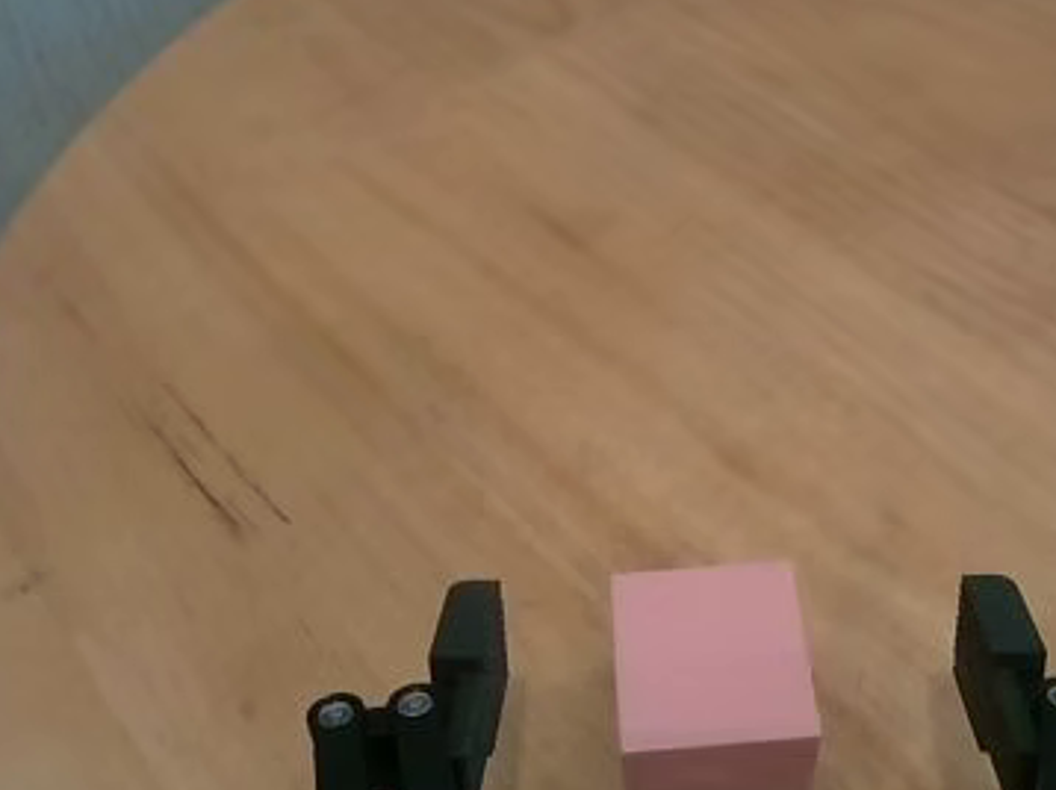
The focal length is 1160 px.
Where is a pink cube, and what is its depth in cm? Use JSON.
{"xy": [721, 729], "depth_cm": 17.0}
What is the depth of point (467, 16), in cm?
35.8
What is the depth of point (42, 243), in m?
0.291
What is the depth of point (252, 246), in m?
0.288
